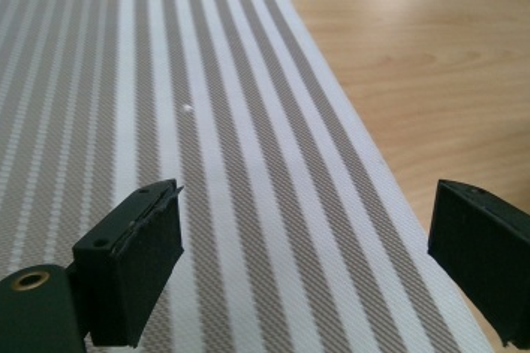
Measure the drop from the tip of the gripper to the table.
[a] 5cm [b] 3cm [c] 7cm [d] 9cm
a
